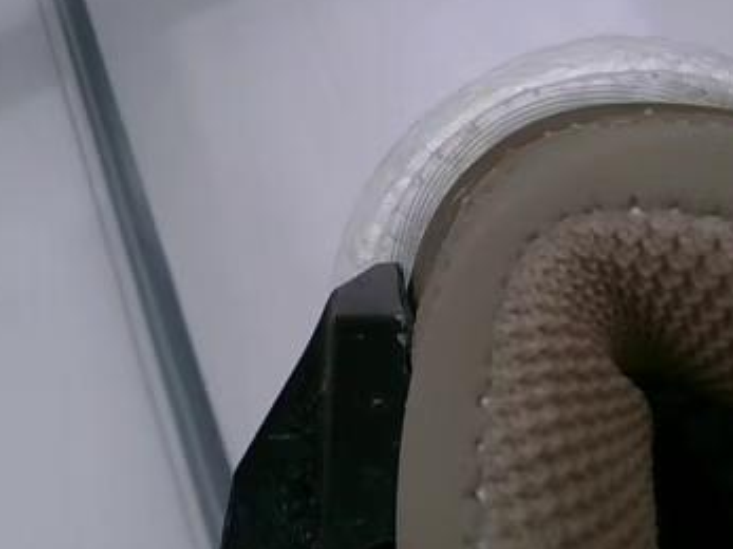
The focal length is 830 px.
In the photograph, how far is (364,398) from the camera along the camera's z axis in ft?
0.218

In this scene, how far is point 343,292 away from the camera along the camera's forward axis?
8.2 cm

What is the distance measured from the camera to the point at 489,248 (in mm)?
60

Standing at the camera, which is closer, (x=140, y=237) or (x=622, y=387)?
(x=622, y=387)

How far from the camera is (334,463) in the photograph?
64 mm

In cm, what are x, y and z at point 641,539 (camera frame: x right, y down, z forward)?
(1.9, 1.8, 5.8)

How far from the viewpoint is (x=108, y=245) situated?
748mm

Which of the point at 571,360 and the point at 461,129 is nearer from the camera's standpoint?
the point at 571,360

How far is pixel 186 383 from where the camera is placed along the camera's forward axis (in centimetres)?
72.1

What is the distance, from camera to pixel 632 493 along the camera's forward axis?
0.058 m

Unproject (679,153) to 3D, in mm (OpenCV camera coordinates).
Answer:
(23, -9, 62)

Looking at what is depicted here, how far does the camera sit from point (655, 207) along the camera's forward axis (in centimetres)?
6.0

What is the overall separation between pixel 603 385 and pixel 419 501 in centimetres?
1.5

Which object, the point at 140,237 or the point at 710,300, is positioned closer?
the point at 710,300

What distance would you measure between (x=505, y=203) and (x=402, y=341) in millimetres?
15

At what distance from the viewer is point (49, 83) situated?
0.773 meters

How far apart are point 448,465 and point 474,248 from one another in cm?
1.5

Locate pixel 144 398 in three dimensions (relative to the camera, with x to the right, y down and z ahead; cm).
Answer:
(-19.2, 10.7, 72.9)

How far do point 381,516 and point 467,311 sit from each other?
0.053 feet

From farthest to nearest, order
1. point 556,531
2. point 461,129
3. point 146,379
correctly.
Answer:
point 146,379 → point 461,129 → point 556,531

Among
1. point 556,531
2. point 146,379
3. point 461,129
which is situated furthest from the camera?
point 146,379

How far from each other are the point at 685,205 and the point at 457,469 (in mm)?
25
